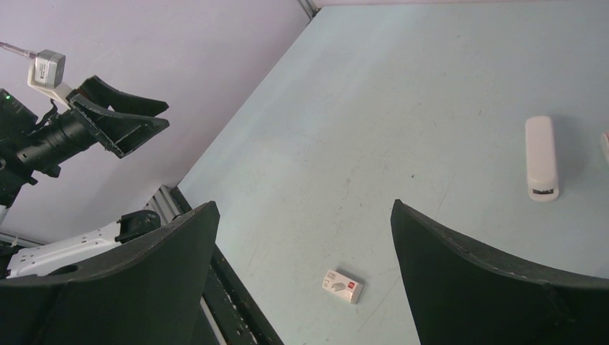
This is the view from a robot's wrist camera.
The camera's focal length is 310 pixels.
Query: The white stapler @ 541,158 closer than 8 inches to the lens?
Result: Nope.
Query: Find the depth of the spot at pixel 355,52. [inches] Leave out the unit.
Result: 29.0
Query: What distance is the spot at pixel 57,118 from the camera at in inches? Leave out the unit.
Result: 17.6
Query: Say which is more distant from the camera: the spot at pixel 521,195 or the spot at pixel 411,89.
Result: spot at pixel 411,89
Query: which is nearer, the spot at pixel 180,254 or the spot at pixel 526,205
Result: spot at pixel 180,254
Query: Estimate the distance that separates the white stapler @ 541,158 and the spot at pixel 355,52. [inches] Leave out the unit.
Result: 19.4
Query: From where this photo was taken, how far away is the spot at pixel 273,277 in inches? Leave out the unit.
Result: 21.2
